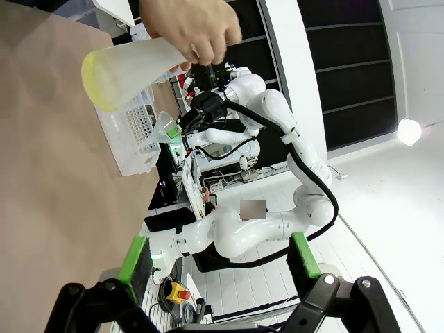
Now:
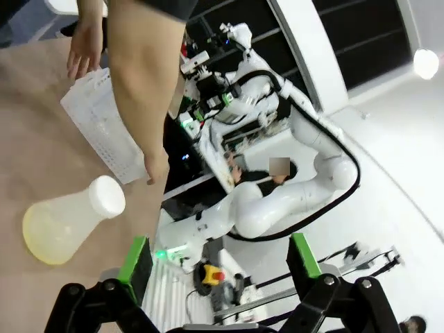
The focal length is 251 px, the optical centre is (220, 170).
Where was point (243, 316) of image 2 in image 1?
out of view
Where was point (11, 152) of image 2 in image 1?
[38, 106]
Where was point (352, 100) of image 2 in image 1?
[331, 161]
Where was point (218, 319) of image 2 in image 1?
out of view
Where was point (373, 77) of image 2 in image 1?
[355, 141]
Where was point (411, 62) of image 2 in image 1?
[395, 130]
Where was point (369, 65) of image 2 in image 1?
[354, 129]
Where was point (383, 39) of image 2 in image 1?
[372, 105]
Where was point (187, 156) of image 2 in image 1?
[164, 183]
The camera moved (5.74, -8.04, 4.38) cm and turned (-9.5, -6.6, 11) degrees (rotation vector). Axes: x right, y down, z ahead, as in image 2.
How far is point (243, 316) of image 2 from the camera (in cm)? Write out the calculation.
Match in image 1: out of view, so can't triangulate
Depth ≈ 105.8 cm
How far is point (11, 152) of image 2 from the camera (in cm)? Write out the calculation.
Match in image 1: (38, 106)
Lens distortion: too large to triangulate
Depth ≈ 31.6 cm
